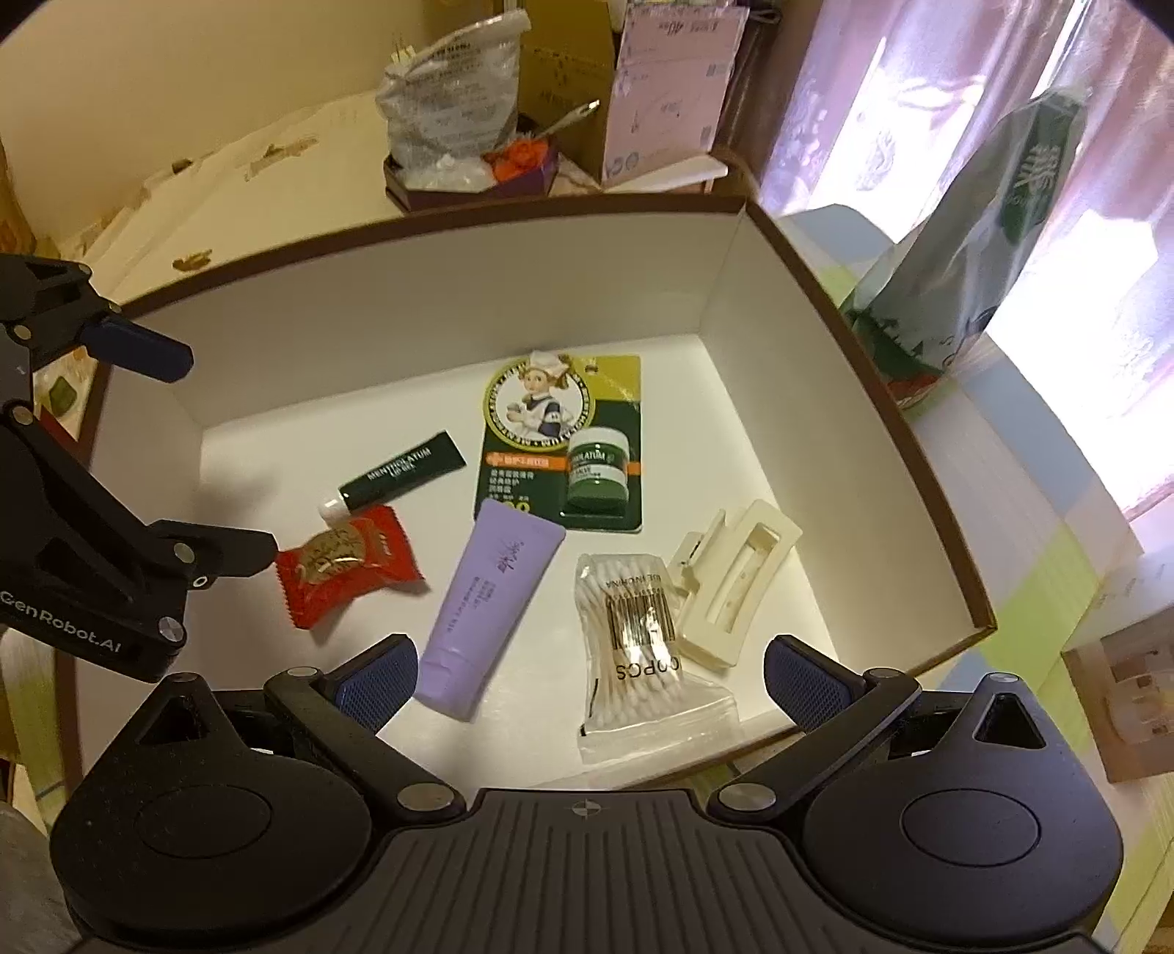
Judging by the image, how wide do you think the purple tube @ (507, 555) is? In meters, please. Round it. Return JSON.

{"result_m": 0.04}

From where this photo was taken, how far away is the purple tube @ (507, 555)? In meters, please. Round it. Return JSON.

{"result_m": 0.27}

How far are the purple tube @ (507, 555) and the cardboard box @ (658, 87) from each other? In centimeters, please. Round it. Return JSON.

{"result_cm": 102}

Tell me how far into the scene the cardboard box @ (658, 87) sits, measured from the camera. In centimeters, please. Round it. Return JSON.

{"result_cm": 82}

